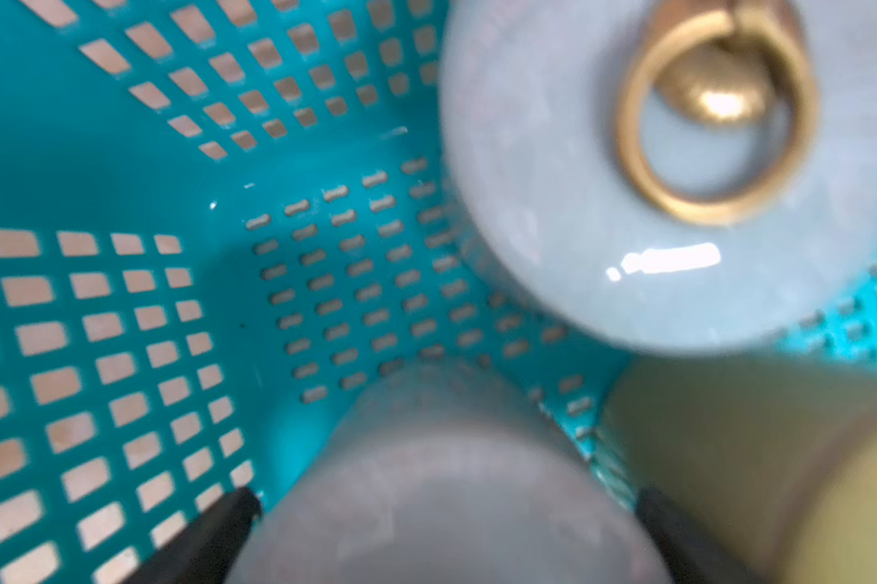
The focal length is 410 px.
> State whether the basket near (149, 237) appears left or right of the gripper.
Left.
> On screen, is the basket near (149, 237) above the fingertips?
Yes.
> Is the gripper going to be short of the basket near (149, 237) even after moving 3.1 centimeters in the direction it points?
Yes.
